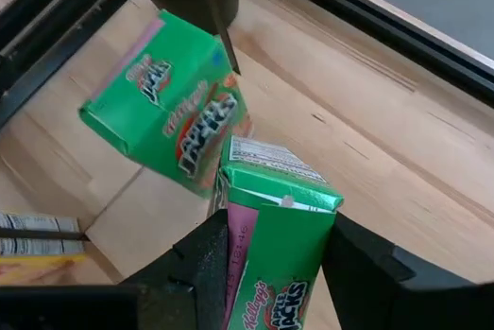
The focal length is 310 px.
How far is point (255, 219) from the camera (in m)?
0.09
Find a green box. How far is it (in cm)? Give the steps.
Location: (165, 109)
Endpoints: (137, 162), (216, 40)
Span in pixels = sqrt((216 - 137)^2 + (162 - 40)^2) = 145 px
Actual span: about 7.0 cm
Depth = focal length * actual span / span in pixels = 310 * 7.0 / 145 = 15.0 cm
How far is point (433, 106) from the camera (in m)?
0.29
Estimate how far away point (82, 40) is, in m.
0.37
